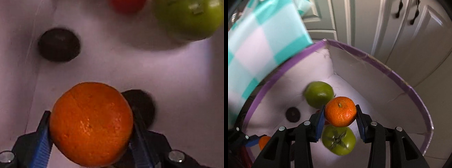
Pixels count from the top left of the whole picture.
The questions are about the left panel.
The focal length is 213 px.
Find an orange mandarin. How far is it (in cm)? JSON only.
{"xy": [91, 125], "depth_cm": 9.6}
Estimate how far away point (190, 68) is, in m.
0.18
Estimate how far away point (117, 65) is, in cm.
18.9
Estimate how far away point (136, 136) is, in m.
0.10
